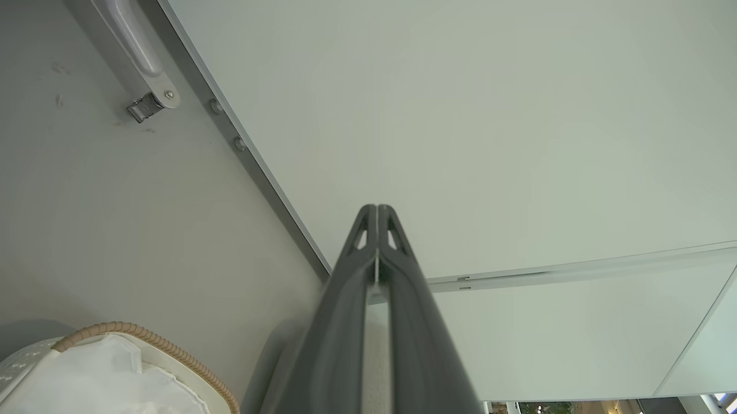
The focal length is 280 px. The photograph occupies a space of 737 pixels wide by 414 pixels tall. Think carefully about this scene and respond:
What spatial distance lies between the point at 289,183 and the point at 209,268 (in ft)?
0.866

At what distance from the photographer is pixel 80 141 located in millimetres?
404

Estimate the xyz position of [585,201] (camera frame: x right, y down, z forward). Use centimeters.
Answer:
(49.5, 0.9, 63.1)

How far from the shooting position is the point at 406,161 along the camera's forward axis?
2.088 feet

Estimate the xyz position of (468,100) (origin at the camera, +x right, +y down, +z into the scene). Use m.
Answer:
(0.191, -0.186, 0.538)

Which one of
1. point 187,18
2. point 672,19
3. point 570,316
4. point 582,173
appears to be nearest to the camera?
point 672,19

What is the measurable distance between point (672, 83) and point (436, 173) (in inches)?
17.26

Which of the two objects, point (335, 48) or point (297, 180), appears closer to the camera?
point (335, 48)

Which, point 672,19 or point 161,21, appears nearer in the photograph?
point 672,19

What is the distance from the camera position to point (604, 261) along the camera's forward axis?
73.6 cm

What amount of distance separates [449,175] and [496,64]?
242 millimetres

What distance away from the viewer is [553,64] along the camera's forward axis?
475 mm

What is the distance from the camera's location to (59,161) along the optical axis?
37.3 cm

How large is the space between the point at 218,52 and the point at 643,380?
6.141 ft

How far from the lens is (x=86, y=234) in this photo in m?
0.393

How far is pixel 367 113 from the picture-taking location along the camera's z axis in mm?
581

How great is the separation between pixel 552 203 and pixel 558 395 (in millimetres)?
1153

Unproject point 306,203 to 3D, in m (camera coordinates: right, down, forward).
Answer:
(-0.165, 0.015, 0.748)

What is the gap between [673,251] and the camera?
67.8cm

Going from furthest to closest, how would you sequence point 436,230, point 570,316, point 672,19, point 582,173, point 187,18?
point 570,316, point 436,230, point 582,173, point 187,18, point 672,19

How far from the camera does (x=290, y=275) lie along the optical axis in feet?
2.751

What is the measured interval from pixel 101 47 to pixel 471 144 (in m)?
0.697

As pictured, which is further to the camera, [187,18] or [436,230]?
[436,230]
